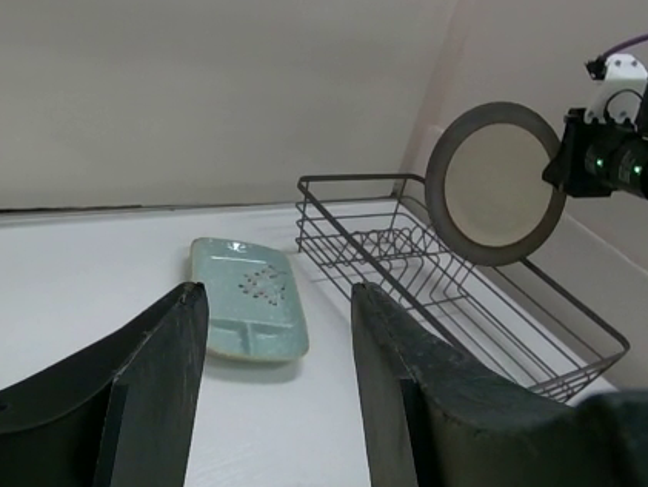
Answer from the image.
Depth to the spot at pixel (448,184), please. 32.7 inches
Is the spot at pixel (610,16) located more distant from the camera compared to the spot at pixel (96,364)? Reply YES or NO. YES
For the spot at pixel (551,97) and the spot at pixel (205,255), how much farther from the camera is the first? 6.3 inches
